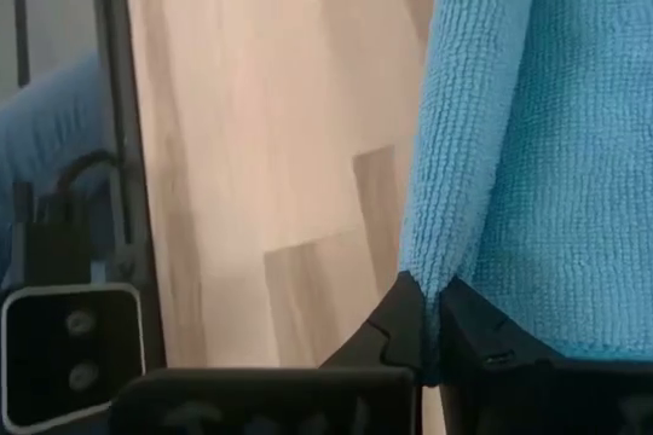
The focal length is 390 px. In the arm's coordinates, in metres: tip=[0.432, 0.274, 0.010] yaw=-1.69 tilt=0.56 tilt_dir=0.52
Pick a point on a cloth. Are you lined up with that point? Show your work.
Cloth: pixel (419, 256)
Going straight down, the gripper lands at: (435, 281)
Gap right in the image ~ 0.001 m
Gap up in the image ~ 0.008 m
Image right, in the arm's axes = (cos(yaw), sin(yaw)) = (cos(-1.69), sin(-1.69)) = (-0.119, -0.993)
Image up, in the arm's axes = (-sin(yaw), cos(yaw)) = (0.993, -0.119)
Move = gap right * image right + gap up * image up = 0.001 * (-0.119, -0.993) + 0.008 * (0.993, -0.119) = (0.008, -0.002) m
Goal = tip + move = (0.432, 0.274) + (0.008, -0.002) = (0.440, 0.272) m
Length of the move = sqrt(0.008**2 + (-0.002)**2) = 0.008 m
Lined up (within 0.02 m)? 0.008 < 0.02, so yes
